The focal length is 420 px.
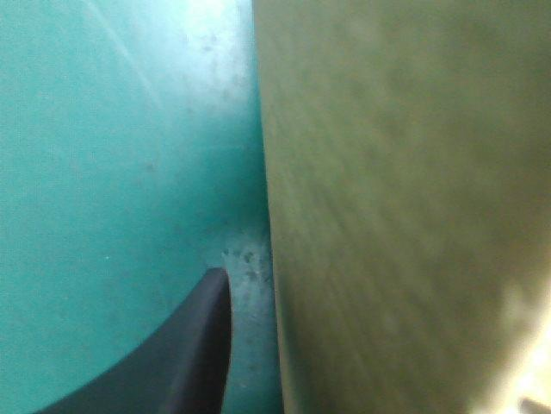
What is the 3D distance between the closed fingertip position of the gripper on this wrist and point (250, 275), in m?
0.060

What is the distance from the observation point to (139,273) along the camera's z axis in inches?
6.83

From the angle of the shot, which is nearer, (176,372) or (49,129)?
(176,372)

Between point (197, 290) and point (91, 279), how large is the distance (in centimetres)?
9.0

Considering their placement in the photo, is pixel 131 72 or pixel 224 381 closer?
pixel 224 381

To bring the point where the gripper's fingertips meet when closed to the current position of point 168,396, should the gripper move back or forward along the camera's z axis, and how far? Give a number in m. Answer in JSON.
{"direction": "back", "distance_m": 0.058}

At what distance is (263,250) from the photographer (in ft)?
0.580

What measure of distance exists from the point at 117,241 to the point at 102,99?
2.18 inches

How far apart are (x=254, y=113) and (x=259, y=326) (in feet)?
0.297

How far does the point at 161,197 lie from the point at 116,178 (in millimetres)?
18

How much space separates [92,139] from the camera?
16.2 centimetres

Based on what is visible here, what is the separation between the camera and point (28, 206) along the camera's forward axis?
0.165 metres

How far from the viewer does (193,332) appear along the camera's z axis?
8.3 cm

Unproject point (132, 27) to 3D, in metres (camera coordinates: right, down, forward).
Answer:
(-0.051, -0.057, 0.155)

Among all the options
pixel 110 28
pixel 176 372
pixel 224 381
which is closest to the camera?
pixel 176 372

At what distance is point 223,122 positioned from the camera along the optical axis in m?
0.165

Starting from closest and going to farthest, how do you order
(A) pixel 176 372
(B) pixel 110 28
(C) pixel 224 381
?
(A) pixel 176 372
(C) pixel 224 381
(B) pixel 110 28

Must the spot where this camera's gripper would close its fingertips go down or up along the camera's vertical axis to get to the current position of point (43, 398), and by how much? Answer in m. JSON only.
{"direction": "down", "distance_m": 0.058}

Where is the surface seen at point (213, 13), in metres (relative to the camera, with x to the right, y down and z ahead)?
(-0.021, -0.063, 0.156)

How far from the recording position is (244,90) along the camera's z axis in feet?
0.532

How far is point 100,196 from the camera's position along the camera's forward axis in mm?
166

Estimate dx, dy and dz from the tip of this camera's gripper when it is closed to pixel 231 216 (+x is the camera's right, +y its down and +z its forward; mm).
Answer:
(-18, -19, 52)

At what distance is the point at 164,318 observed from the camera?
0.178m

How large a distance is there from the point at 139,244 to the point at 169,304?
0.094ft

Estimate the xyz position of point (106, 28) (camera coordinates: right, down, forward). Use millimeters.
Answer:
(-60, -57, 155)

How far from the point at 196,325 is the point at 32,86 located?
0.119 m
